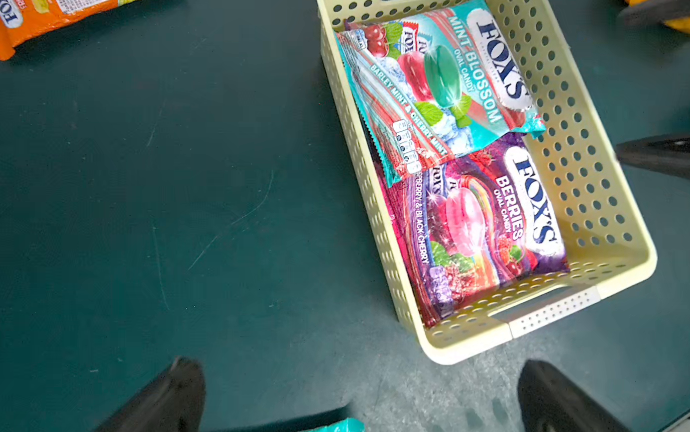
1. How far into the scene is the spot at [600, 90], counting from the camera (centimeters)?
Around 37.2 centimetres
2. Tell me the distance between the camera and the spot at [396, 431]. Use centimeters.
Around 29.7 centimetres
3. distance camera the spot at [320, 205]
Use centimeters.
Around 31.6 centimetres
